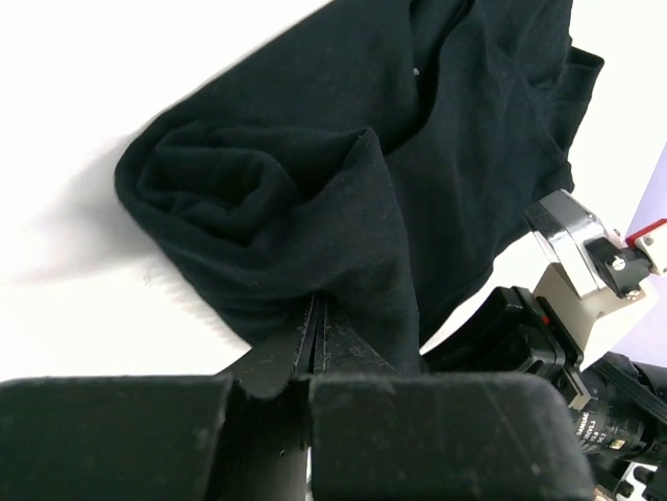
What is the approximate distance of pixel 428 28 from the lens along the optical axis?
7.04 inches

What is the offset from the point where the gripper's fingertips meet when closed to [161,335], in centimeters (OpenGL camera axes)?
(-6.9, -1.8, -2.4)

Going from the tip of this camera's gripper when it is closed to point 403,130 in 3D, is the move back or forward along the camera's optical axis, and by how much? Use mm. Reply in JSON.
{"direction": "forward", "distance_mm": 40}

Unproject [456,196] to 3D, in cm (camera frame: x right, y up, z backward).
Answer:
(6.6, 3.3, -22.3)

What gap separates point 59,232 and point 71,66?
52 millimetres

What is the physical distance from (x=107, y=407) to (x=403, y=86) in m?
0.17

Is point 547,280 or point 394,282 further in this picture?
point 547,280

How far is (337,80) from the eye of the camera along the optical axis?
16.1 centimetres

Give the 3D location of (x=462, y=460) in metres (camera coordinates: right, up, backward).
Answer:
(0.009, -0.015, -0.030)

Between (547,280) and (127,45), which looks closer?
(127,45)

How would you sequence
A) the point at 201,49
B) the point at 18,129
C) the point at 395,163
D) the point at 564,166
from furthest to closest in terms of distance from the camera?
the point at 564,166 > the point at 395,163 > the point at 201,49 > the point at 18,129

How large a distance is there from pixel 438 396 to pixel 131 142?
13.5 centimetres

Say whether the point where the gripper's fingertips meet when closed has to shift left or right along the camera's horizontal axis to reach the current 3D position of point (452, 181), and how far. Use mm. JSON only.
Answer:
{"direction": "right", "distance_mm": 67}

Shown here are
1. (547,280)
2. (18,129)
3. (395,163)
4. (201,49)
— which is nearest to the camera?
(18,129)

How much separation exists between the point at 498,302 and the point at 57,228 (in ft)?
0.68

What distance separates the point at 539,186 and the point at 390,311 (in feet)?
0.64

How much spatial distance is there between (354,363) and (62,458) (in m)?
0.06

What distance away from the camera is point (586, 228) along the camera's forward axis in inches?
7.02

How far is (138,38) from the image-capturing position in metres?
0.13

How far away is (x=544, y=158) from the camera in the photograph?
10.90 inches

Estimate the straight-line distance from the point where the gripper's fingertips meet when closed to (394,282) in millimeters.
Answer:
29

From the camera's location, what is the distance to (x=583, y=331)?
0.636 ft

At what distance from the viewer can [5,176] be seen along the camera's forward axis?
0.12 metres

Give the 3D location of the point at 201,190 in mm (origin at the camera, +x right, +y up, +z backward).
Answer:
(-45, 22, -136)

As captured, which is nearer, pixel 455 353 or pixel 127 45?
pixel 127 45

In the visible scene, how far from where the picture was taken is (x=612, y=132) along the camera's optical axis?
404 millimetres

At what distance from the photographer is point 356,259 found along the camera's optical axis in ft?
0.46
